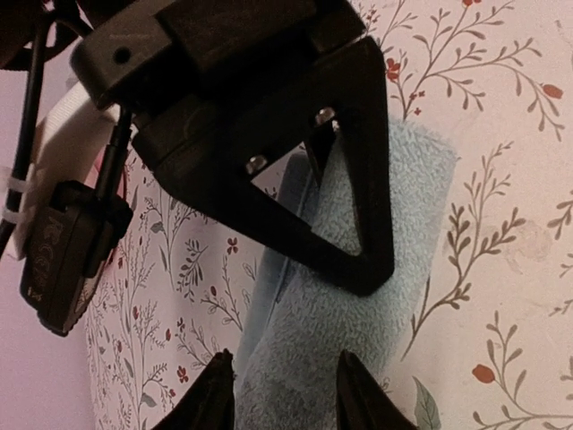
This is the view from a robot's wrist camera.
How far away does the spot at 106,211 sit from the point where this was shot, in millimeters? 87
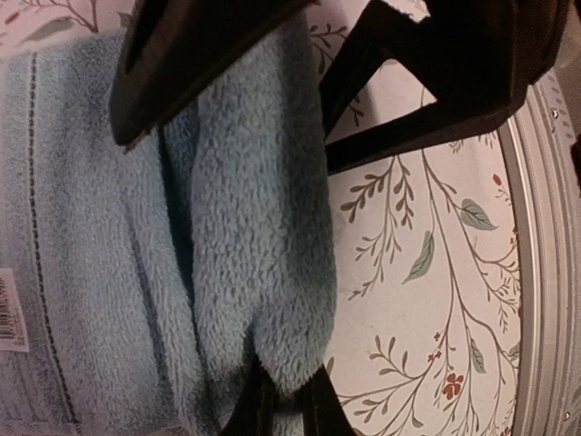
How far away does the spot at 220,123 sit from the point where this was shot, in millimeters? 88
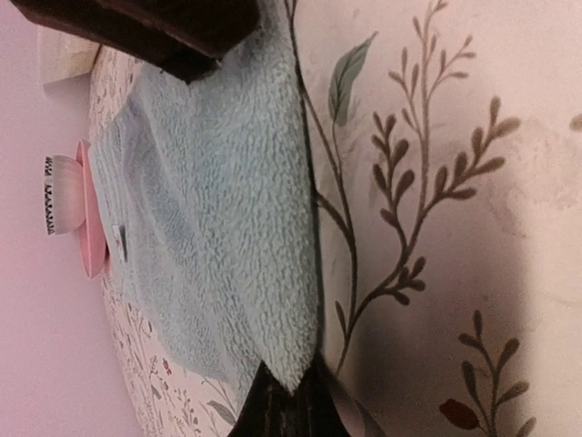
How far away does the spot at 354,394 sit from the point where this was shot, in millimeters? 83
